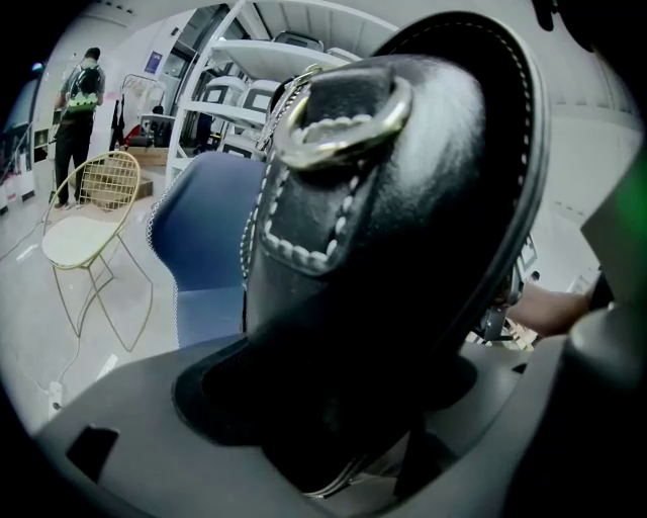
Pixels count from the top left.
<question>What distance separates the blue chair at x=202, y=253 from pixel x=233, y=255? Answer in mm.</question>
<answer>87 mm.</answer>
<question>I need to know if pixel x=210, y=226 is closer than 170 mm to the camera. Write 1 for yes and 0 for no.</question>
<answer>0</answer>
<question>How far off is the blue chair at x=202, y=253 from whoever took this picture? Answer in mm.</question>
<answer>351 mm.</answer>
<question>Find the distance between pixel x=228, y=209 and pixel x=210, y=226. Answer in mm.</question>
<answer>63 mm.</answer>
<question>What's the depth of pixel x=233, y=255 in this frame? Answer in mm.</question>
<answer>415 mm.</answer>
